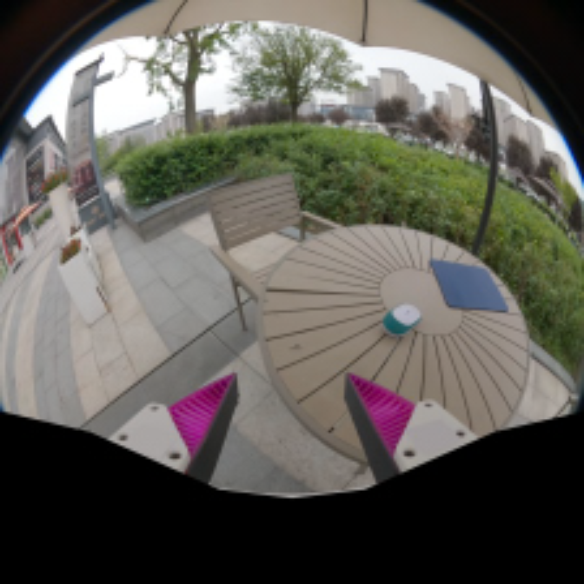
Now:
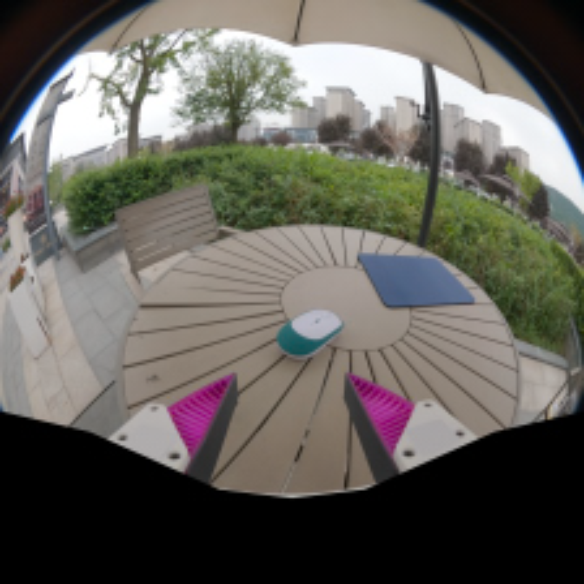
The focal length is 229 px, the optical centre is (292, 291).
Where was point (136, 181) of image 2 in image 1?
[200, 157]
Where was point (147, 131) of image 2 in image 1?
[200, 106]
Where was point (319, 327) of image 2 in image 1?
[409, 316]
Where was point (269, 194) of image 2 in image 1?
[338, 178]
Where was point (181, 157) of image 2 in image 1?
[244, 134]
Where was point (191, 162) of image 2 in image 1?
[255, 139]
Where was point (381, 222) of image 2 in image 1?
[443, 220]
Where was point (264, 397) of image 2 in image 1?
[375, 360]
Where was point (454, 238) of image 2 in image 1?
[504, 243]
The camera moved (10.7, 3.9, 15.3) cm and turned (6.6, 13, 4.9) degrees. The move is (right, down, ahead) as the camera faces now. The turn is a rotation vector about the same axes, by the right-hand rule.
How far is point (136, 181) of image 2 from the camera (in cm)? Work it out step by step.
Same point in image 1: (200, 157)
Lens distortion: too large to triangulate
Depth by eye ≈ 232.8 cm
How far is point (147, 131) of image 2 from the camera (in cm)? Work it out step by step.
Same point in image 1: (200, 106)
Lens distortion: too large to triangulate
Depth by eye ≈ 303.8 cm
